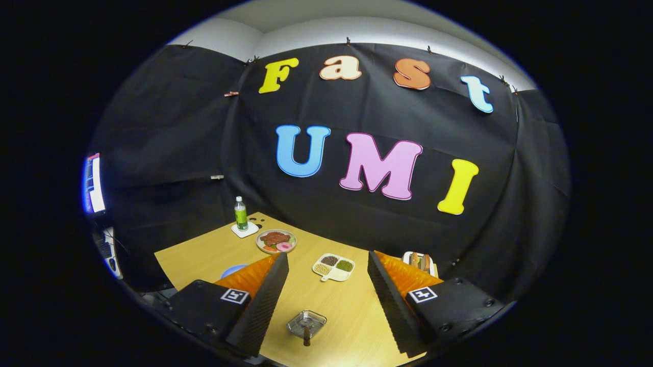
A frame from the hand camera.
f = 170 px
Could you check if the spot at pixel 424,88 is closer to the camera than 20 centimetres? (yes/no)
no
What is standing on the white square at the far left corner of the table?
It is a green bottle with a white cap.
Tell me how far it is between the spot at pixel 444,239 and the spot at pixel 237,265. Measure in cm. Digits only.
99.3
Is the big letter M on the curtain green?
No, the big letter M on the curtain is pink or light purple.
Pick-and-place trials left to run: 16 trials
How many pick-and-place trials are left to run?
There are 16 trials left to run.
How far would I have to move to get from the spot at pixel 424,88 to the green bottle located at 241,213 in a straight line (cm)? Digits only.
113.1
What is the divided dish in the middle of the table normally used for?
It is normally used for holding different foods or ingredients in separate sections.
